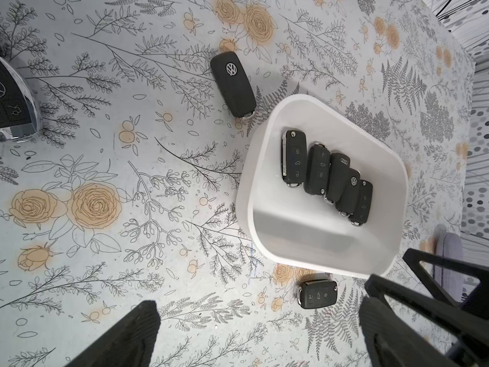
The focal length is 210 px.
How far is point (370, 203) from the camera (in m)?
0.34
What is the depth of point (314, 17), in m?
0.31
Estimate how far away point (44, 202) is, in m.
0.18
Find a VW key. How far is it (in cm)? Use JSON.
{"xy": [233, 85], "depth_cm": 23.3}
